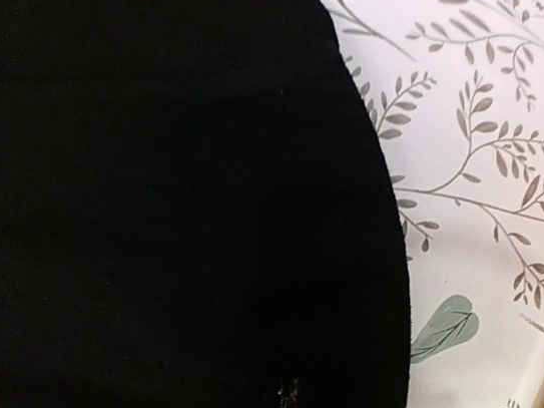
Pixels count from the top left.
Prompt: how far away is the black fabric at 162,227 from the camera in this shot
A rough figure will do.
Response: I'd say 94 millimeters.

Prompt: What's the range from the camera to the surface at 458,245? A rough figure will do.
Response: 99 millimeters from the camera.

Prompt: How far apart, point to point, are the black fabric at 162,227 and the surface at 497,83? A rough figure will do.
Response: It comes to 126 millimeters.

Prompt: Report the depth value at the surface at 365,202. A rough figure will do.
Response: It's 95 millimeters away.

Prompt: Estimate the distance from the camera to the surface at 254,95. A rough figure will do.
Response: I'd say 97 millimeters.

